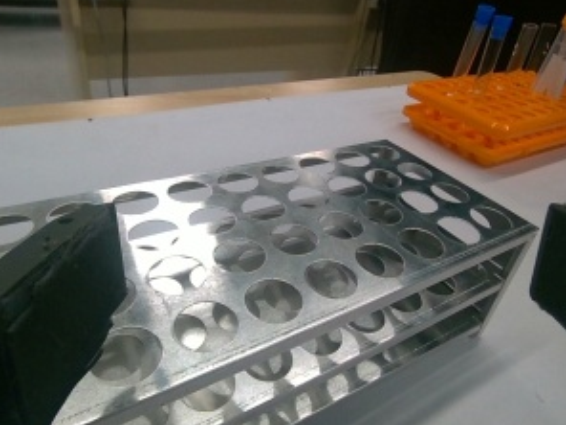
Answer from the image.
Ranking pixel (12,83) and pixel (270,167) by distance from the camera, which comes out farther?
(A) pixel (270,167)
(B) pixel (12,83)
(B) pixel (12,83)
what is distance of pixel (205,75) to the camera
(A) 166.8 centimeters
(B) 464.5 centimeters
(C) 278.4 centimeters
(A) 166.8 centimeters
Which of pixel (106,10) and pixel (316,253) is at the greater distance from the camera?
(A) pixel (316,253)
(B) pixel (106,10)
(B) pixel (106,10)
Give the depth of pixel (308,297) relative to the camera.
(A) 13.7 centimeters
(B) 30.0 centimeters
(A) 13.7 centimeters
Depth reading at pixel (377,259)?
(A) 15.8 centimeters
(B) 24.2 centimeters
(A) 15.8 centimeters
